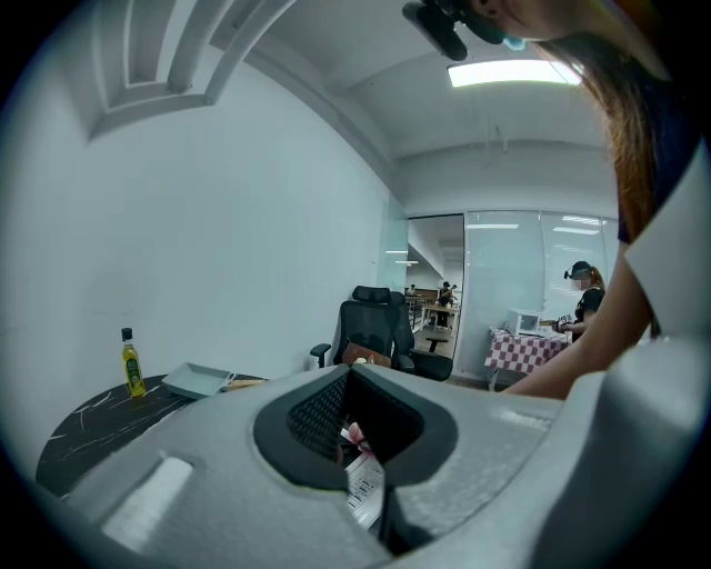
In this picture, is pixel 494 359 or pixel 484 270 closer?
pixel 494 359

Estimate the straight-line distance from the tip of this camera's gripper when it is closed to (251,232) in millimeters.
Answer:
982

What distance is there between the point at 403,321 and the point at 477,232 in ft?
6.231

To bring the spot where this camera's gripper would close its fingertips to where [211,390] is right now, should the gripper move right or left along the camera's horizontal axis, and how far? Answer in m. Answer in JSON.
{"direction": "left", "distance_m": 0.480}

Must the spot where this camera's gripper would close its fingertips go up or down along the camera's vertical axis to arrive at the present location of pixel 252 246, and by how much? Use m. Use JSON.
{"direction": "up", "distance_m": 0.254}

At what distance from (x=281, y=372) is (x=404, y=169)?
3622 millimetres

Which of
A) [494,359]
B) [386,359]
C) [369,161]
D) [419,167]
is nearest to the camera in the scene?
[386,359]

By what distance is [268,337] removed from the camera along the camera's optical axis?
955 mm

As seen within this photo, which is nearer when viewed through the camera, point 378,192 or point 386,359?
point 386,359

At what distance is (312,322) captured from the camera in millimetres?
1249

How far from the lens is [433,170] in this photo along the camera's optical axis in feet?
8.180

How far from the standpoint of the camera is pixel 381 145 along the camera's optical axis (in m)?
2.310

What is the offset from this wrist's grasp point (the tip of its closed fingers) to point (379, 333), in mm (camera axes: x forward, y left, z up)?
(1286, -224, -395)

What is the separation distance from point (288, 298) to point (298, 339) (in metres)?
0.318

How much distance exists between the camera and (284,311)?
104.7cm

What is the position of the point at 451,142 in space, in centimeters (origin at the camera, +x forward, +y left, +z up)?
(211.1, -168.3, 236.7)

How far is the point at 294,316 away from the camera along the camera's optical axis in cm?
111.6

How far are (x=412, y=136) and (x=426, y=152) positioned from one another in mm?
506

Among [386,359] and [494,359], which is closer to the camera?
[386,359]

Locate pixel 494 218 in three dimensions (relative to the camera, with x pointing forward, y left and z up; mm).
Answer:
(2009, -2167, 968)

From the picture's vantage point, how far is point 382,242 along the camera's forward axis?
2.075 m

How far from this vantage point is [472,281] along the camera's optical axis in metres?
2.155

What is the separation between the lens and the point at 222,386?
1.351 ft

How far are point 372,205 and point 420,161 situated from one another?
6.077 feet

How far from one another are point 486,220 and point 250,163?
2.960 m

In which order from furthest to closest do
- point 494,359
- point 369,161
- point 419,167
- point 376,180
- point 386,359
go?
point 419,167, point 369,161, point 376,180, point 494,359, point 386,359

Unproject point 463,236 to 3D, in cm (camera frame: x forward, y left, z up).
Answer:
(229.1, -173.7, 71.5)
